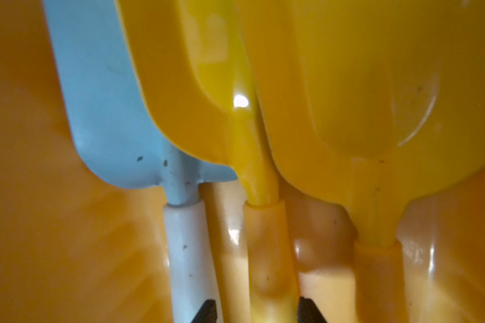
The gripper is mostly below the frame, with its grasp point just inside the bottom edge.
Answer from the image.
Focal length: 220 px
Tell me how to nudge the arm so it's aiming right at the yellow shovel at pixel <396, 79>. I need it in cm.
right 4, up 8
